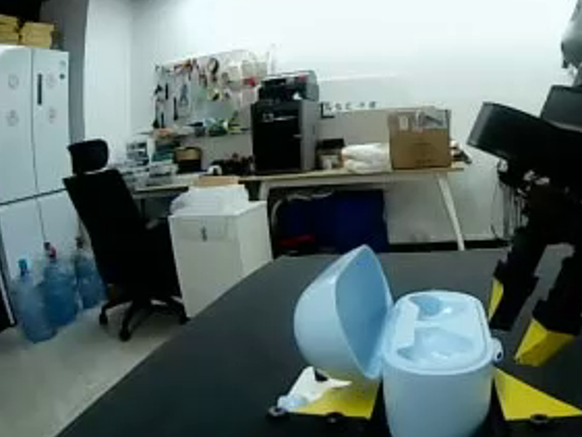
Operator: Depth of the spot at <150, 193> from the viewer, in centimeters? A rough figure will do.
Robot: 318
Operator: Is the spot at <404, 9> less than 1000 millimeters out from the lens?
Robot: No
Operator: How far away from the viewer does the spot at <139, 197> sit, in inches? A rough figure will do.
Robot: 128
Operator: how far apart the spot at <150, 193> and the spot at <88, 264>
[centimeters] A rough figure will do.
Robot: 70
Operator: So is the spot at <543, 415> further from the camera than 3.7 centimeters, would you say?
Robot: Yes
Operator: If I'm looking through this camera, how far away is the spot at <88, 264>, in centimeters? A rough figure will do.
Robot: 292
